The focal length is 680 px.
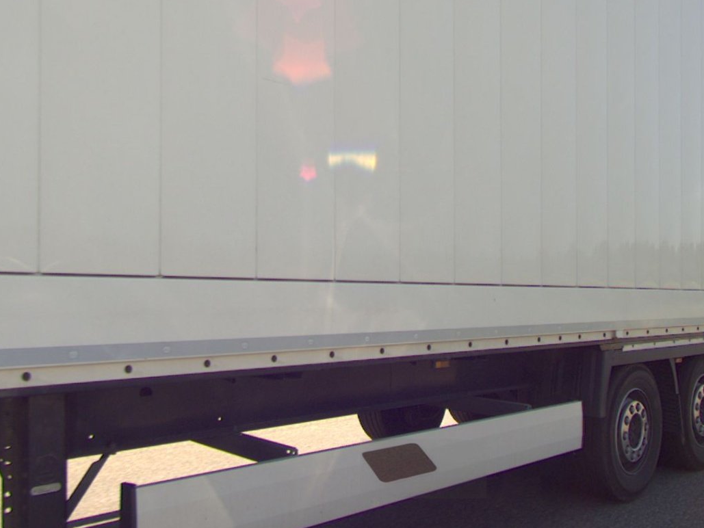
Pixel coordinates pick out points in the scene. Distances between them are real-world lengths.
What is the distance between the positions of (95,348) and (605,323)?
337 cm

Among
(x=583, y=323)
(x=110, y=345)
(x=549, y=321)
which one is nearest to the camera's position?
(x=110, y=345)

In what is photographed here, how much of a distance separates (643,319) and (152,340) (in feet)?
12.3

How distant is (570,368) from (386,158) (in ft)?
8.13

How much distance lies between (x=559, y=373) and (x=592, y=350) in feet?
1.54

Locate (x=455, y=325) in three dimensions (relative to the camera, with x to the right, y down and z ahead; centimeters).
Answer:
(49, 28, 323)

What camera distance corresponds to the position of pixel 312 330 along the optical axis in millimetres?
2603

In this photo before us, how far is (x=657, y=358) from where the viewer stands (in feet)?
18.3

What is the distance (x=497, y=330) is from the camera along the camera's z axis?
3.48 metres

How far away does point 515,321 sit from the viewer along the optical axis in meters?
3.58

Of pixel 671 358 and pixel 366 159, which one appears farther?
pixel 671 358

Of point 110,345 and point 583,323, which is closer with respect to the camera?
point 110,345

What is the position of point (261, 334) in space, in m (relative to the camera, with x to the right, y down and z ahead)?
(-0.34, 0.26, 2.55)

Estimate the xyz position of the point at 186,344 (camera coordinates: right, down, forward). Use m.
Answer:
(-0.54, 0.25, 2.18)

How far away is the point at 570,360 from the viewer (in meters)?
4.80

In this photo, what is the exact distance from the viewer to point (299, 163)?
274 cm

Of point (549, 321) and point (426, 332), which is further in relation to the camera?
point (549, 321)

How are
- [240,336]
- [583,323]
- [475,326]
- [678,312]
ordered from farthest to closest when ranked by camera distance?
[678,312] > [583,323] > [475,326] > [240,336]

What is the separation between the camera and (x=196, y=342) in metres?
2.21

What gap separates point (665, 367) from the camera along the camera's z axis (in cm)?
563

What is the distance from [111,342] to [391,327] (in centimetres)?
123

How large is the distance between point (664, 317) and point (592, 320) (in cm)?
112

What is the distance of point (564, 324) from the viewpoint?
403cm
